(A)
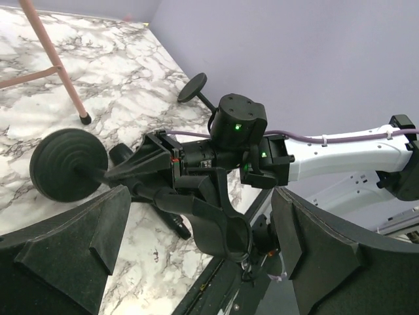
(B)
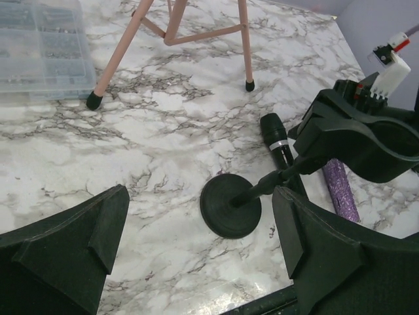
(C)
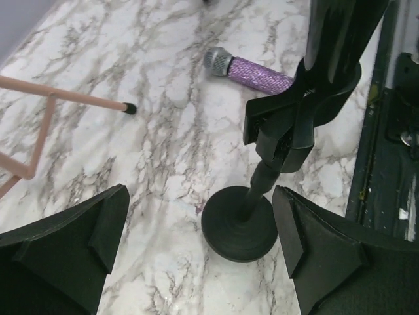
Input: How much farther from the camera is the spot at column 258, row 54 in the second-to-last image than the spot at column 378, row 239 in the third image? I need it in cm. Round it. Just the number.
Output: 55
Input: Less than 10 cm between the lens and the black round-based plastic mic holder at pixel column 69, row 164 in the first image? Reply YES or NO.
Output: NO
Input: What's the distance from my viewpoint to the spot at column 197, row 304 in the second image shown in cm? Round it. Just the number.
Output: 36
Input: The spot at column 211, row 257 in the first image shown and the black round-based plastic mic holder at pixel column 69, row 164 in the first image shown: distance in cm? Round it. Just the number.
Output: 35
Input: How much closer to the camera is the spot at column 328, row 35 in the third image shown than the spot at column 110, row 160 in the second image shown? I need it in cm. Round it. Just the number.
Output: 27
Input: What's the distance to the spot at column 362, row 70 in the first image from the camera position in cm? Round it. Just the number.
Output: 68
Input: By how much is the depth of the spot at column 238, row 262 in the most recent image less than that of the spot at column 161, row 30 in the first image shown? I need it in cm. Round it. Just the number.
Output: 59
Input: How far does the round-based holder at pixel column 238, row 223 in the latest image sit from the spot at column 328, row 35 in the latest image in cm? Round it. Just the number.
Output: 27
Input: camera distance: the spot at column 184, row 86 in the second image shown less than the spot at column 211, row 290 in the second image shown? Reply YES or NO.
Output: NO
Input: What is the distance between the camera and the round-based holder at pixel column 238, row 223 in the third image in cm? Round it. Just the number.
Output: 35
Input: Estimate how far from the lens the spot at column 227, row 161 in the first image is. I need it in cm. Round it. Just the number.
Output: 39
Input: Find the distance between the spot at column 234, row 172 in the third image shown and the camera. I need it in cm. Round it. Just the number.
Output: 41
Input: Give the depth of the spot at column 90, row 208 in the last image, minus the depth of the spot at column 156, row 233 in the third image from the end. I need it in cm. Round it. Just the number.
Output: -39
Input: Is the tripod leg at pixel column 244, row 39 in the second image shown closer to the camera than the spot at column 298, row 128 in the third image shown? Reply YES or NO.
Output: NO
